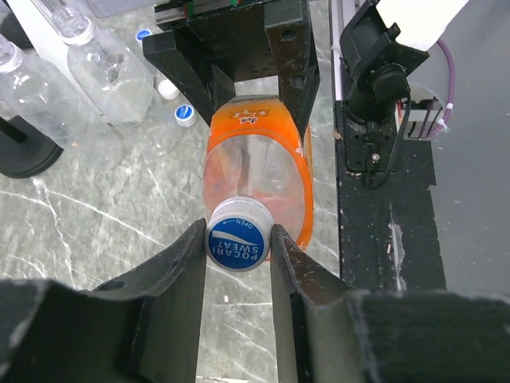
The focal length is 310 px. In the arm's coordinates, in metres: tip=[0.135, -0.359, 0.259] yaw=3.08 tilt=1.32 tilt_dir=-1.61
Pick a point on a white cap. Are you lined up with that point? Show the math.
White cap: at (237, 231)
Going straight down, the gripper lands at: (241, 230)
Error right in the image ≈ 0.000 m
Error up in the image ≈ -0.005 m
Image right, in the arm's axes = (cos(yaw), sin(yaw)) = (cos(3.08), sin(3.08)) = (-0.998, 0.062)
Image up, in the arm's axes = (-sin(yaw), cos(yaw)) = (-0.062, -0.998)
Move = error right · image right + error up · image up = 0.000 · (-0.998, 0.062) + (-0.005) · (-0.062, -0.998) = (0.000, 0.005) m
Target = tip + move = (0.135, -0.359) + (0.000, 0.005) = (0.135, -0.354) m
Distance to move = √(0.000² + 0.005²) = 0.005 m
Lined up (within 0.02 m)? 0.005 < 0.02, so yes
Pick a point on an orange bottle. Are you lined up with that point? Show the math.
Orange bottle: at (257, 169)
Going straight down, the gripper lands at: (241, 230)
Error right in the image ≈ 0.007 m
Error up in the image ≈ 0.036 m
Image right, in the arm's axes = (cos(yaw), sin(yaw)) = (cos(3.08), sin(3.08)) = (-0.998, 0.062)
Image up, in the arm's axes = (-sin(yaw), cos(yaw)) = (-0.062, -0.998)
Move = error right · image right + error up · image up = 0.007 · (-0.998, 0.062) + 0.036 · (-0.062, -0.998) = (-0.009, -0.035) m
Target = tip + move = (0.135, -0.359) + (-0.009, -0.035) = (0.126, -0.394) m
Distance to move = √((-0.009)² + (-0.035)²) = 0.036 m
Lined up (within 0.02 m)? 0.036 ≥ 0.02, so no
